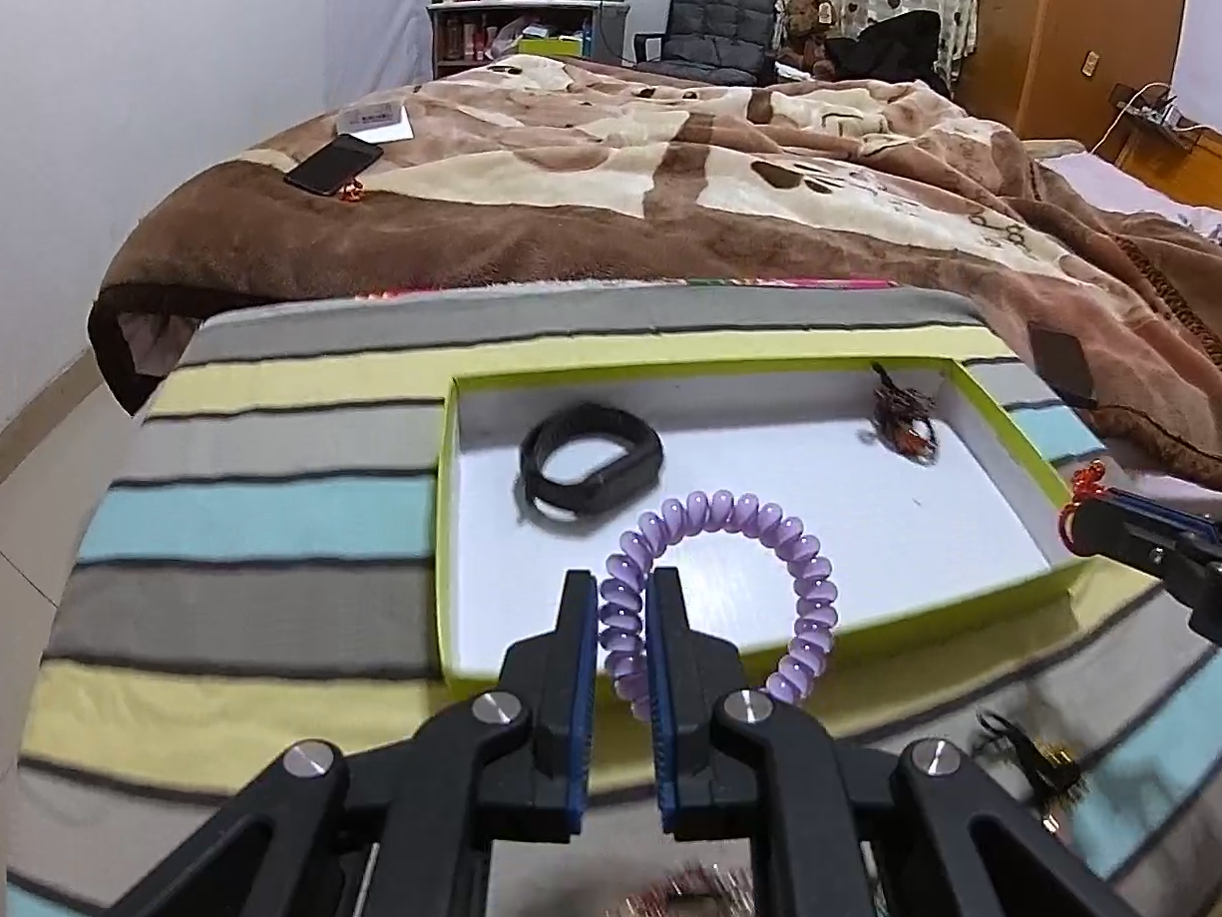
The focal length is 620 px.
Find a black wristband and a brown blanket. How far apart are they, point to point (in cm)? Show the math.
Black wristband: at (623, 479), depth ≈ 25.2 cm
Brown blanket: at (535, 168), depth ≈ 76.9 cm
Gap across the image ≈ 38.7 cm
Depth gap = 76.9 - 25.2 = 51.7 cm
Straight-line distance = √(gap across the image² + depth gap²) = √(38.7² + 51.7²) = 64.6 cm
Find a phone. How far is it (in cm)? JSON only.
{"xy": [324, 173], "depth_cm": 69.7}
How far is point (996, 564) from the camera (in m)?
0.24
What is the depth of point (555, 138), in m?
0.88
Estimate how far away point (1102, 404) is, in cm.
49.0
